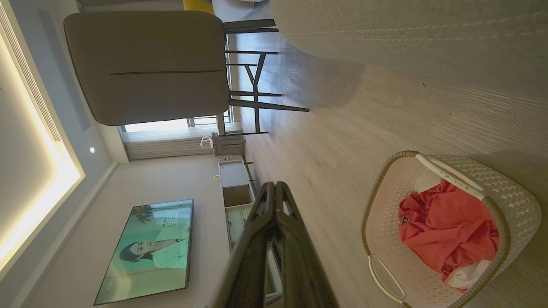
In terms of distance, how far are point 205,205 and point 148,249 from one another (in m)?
0.842

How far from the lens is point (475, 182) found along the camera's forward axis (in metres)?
0.297

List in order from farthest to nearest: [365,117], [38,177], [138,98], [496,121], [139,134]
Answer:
[139,134] > [38,177] > [138,98] > [365,117] > [496,121]

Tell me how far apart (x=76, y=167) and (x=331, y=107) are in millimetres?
3539

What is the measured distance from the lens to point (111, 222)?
2.651 meters

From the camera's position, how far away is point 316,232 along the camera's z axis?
1.201 m

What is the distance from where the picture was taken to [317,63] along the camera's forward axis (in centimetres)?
97.4

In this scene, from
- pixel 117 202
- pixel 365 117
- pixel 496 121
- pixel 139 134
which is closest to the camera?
pixel 496 121

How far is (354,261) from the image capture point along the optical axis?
85.4 cm

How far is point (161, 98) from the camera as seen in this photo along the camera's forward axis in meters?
0.860

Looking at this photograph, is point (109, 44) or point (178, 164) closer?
point (109, 44)

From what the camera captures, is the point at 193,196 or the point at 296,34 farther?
the point at 193,196

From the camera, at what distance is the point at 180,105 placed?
91.3 centimetres

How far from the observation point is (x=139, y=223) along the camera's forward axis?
8.406 feet

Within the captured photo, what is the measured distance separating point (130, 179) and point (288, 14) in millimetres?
3919

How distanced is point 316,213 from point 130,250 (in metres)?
2.195

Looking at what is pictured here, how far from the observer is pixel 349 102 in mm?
772

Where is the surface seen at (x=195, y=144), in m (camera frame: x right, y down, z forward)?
(-1.421, -0.135, 3.835)

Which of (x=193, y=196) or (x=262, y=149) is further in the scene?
(x=193, y=196)

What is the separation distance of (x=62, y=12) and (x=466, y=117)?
168.23 inches

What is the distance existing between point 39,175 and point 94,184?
89.1cm

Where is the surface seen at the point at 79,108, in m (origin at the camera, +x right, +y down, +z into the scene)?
(-2.823, -0.630, 2.981)

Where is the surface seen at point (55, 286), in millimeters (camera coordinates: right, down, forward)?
(-2146, 1333, 1938)
